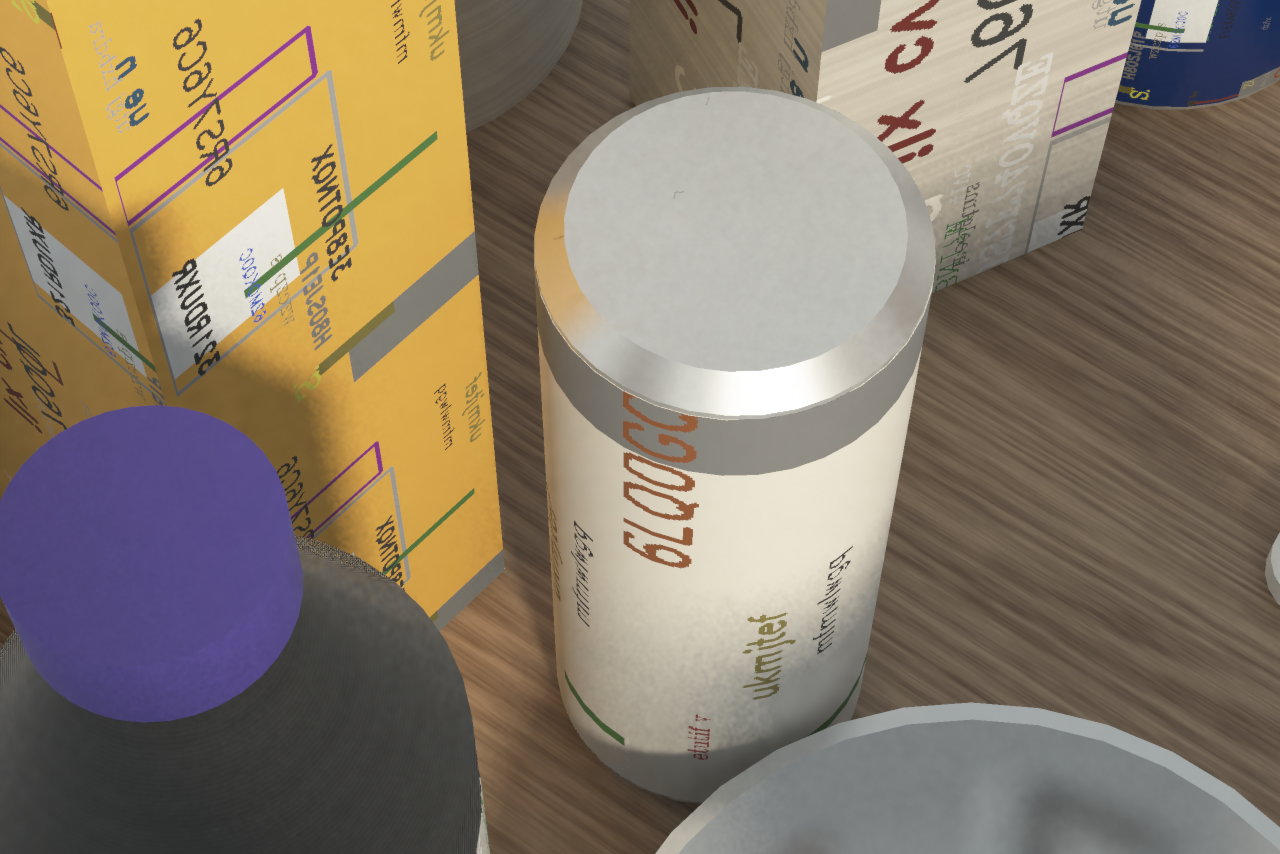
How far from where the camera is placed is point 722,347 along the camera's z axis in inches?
12.81

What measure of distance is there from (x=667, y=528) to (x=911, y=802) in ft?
0.295

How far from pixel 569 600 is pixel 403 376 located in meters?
0.045

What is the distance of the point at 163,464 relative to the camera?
0.860 ft

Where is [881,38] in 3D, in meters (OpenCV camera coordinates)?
(0.039, -0.063, 0.413)

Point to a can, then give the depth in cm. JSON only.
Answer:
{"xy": [723, 422], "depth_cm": 32.6}

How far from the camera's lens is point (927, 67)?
1.397ft

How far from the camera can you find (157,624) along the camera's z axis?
0.253m

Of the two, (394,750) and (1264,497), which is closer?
(394,750)

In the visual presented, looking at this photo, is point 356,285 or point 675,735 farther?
point 675,735

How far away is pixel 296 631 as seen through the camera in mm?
275

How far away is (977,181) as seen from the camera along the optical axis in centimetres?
46.4

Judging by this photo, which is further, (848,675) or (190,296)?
(848,675)

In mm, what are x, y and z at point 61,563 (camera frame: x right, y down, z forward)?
(-58, 14, 256)

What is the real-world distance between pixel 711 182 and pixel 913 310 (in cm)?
3.2

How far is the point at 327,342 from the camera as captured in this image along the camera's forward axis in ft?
1.168

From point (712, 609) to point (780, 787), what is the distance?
50 mm

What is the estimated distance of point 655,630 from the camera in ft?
1.249
